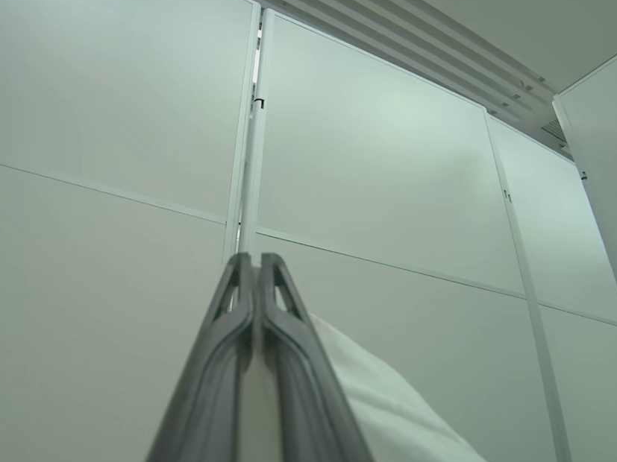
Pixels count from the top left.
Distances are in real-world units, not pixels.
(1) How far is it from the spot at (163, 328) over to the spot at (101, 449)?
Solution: 184 mm.
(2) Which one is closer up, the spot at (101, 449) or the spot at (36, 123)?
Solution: The spot at (101, 449).
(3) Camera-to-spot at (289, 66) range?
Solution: 895 mm.
